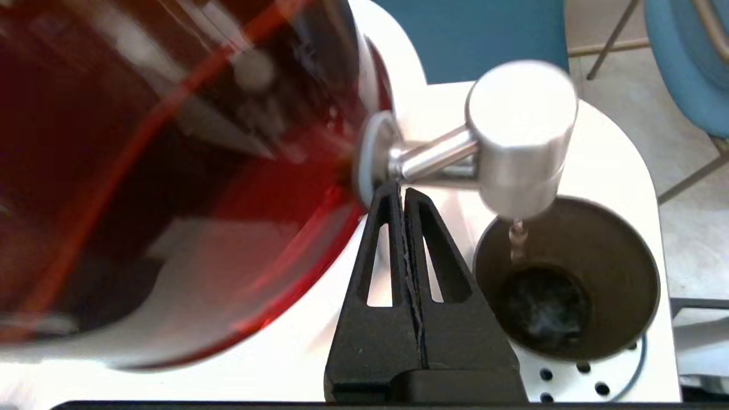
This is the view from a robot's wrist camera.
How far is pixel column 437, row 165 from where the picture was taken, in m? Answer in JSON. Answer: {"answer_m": 0.121}
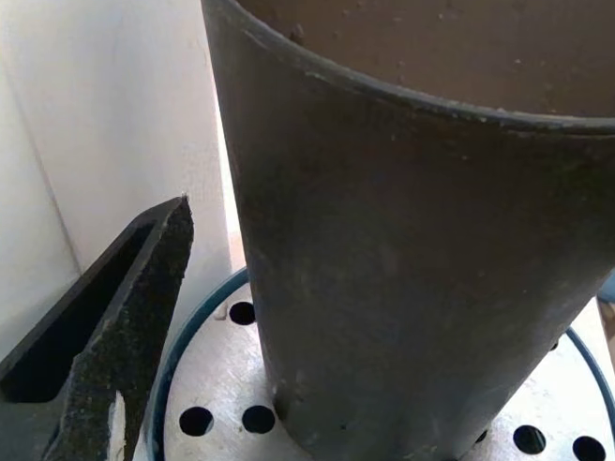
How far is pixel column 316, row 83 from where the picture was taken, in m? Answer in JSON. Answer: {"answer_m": 0.063}
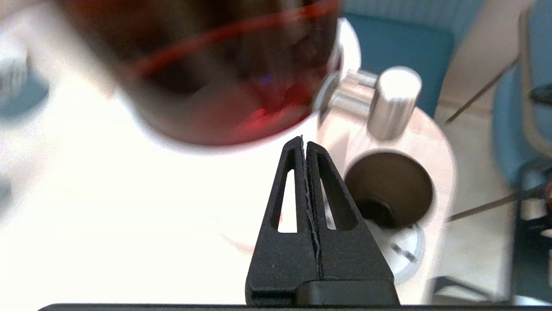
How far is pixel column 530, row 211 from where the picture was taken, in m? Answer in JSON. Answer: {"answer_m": 0.417}
